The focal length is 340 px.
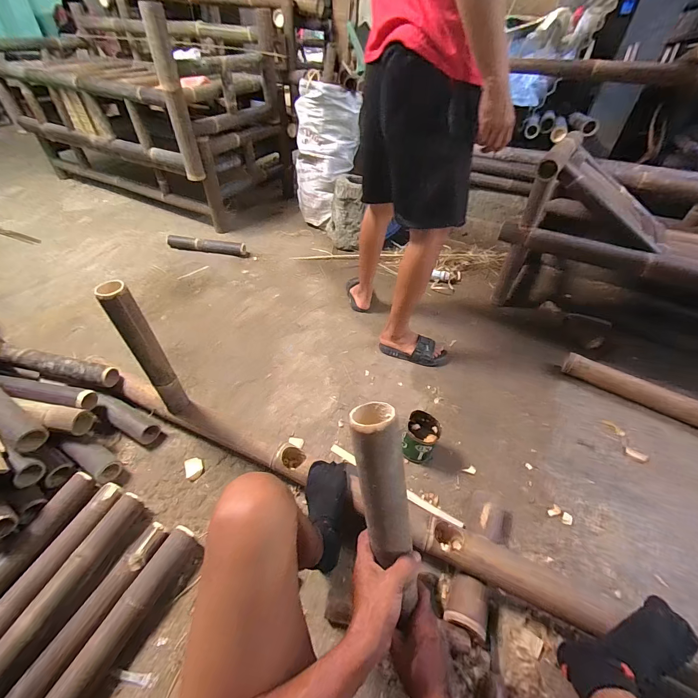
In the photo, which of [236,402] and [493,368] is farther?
[493,368]

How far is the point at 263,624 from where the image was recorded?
1.234 ft

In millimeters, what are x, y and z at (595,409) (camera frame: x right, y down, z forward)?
(832, 203, 1138)

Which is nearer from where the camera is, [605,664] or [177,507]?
[605,664]

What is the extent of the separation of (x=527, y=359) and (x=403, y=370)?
0.484m

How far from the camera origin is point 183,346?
1.299 m

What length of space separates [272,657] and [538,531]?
0.742 m

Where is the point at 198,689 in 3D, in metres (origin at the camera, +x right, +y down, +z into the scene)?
(-0.159, 0.360, 0.356)

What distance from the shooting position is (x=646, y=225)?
135.3cm

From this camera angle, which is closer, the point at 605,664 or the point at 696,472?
the point at 605,664

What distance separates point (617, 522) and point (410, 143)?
1.103 m

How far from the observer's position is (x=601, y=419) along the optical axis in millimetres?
1108

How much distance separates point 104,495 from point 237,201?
1798 millimetres

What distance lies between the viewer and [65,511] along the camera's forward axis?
782 mm

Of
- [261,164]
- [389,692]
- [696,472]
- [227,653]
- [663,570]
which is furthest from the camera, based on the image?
[261,164]

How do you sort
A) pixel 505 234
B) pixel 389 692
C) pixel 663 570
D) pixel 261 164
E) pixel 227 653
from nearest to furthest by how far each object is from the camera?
1. pixel 227 653
2. pixel 389 692
3. pixel 663 570
4. pixel 505 234
5. pixel 261 164

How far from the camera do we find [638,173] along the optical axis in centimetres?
147.2

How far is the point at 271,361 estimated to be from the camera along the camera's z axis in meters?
1.253

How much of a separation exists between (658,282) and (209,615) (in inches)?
65.22

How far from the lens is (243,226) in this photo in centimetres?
220.7

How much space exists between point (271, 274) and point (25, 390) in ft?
3.428

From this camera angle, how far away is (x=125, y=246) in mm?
1875

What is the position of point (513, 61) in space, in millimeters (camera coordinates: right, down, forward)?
(762, -1332, 1565)
